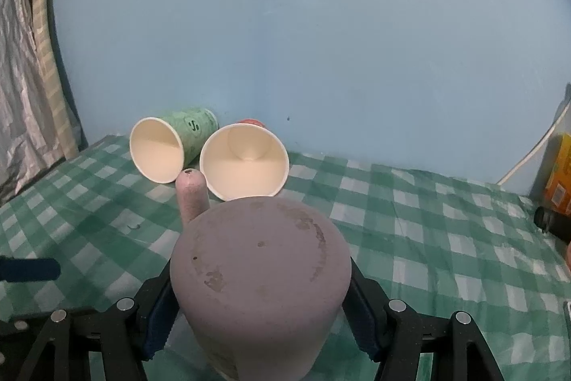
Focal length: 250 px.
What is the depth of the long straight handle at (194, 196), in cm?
14.1
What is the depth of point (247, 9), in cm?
27.9
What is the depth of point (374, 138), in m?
0.328
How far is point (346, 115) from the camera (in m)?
0.325
